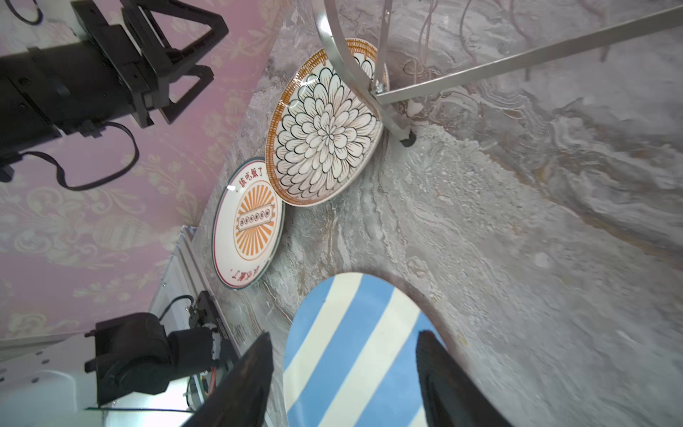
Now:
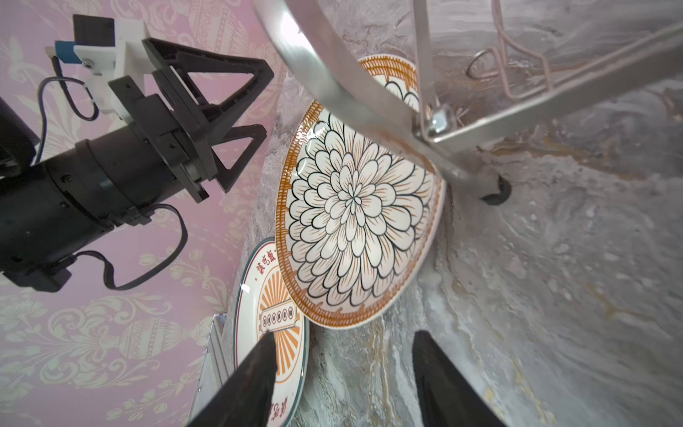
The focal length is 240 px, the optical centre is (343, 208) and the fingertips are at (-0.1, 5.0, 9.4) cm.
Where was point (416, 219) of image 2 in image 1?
[365, 150]
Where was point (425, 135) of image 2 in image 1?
[373, 93]
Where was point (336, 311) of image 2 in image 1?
[307, 199]
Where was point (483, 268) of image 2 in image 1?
[394, 179]
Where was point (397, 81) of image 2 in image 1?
[370, 61]
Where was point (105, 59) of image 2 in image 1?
out of view
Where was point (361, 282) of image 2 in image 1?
[326, 186]
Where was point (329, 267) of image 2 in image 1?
[304, 179]
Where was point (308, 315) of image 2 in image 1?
[288, 201]
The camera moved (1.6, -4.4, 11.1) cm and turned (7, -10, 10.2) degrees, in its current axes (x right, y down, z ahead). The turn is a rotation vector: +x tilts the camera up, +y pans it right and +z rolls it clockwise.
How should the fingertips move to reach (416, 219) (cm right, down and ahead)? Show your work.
Match in image 1: (365, 150)
Lens distortion: small, but non-square pixels can throw off triangulation
Estimated depth ≈ 16.6 cm
Right of the camera = (x − centre x) × depth ÷ focal length = (416 − 343) × 16.6 ÷ 240 = 5.0 cm
Down from the camera = (y − centre y) × depth ÷ focal length = (219 − 208) × 16.6 ÷ 240 = 0.8 cm
From the fingertips = (right, down, depth) − fingertips = (5.0, 0.8, 16.6) − (-0.1, 5.0, 9.4) = (5.1, -4.2, 7.2) cm
Is that point where the fingertips would close? no
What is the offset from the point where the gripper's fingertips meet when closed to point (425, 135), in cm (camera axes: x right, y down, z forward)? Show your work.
Match in image 1: (373, 93)
Lens distortion: small, but non-square pixels can throw off triangulation
Estimated depth ≈ 8.2 cm
Right of the camera ≈ 2.8 cm
Down from the camera ≈ -2.3 cm
From the fingertips = (right, down, depth) − fingertips = (2.8, -2.3, 8.2) − (-0.1, 5.0, 9.4) = (2.9, -7.3, -1.2) cm
Is that point where the fingertips would close? no
